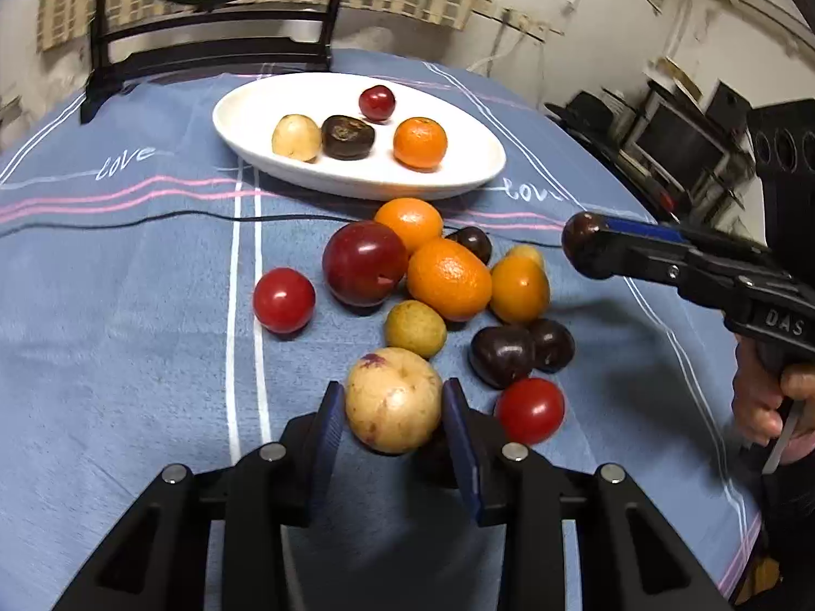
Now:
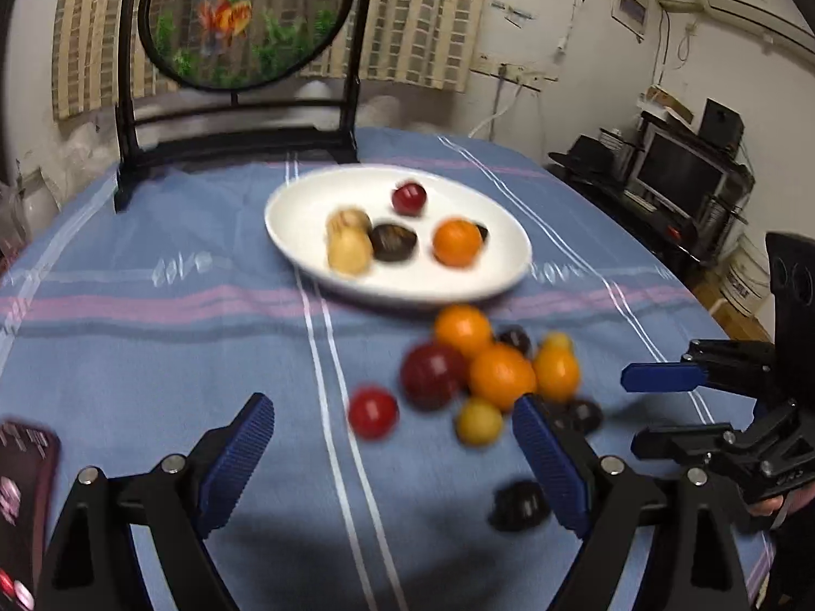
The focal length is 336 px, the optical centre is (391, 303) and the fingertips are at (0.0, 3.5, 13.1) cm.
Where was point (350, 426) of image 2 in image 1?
[256, 316]
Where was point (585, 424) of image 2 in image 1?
[553, 348]
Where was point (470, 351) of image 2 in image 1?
[413, 241]
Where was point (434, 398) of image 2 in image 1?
[360, 290]
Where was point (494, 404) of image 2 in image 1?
[435, 309]
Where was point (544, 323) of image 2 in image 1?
[512, 237]
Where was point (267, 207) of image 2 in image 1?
[219, 102]
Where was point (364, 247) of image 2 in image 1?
[312, 135]
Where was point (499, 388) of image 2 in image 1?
[443, 285]
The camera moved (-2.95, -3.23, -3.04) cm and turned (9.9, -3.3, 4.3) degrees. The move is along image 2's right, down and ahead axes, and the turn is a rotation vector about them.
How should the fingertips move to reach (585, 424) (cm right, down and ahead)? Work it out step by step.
Same point in image 1: (553, 348)
Lens distortion: too large to triangulate
Depth ≈ 17.6 cm
Right of the camera ≈ 12.2 cm
Down from the camera ≈ 7.6 cm
From the fingertips = (right, down, depth) − fingertips = (12.2, 7.6, 17.6) − (0.0, 3.5, 13.1) = (12.2, 4.1, 4.5) cm
Between the fingers? no
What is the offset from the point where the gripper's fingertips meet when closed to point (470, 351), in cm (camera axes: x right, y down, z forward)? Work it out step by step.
Same point in image 1: (413, 241)
Lens distortion: small
Corrected for the turn = (413, 241) rotated by (-9.9, 3.3, -4.3) degrees = (430, 297)
Shift in y = 297 − 351 = -54 px
Pixels from centre = 297 − 303 = -6 px
Depth = (focal length × move down − pixels from centre × move ahead) / shift = (336 × (-3.23) − (-6) × (-3.04)) / (-54) = (-1085.28 − 18.24) / (-54) = -1103.52 / (-54) = 20.4 cm
Right of the camera ≈ 5.0 cm
Down from the camera ≈ 3.0 cm
From the fingertips = (right, down, depth) − fingertips = (5.0, 3.0, 20.4) − (0.0, 3.5, 13.1) = (5.0, -0.5, 7.3) cm
Between the fingers? no
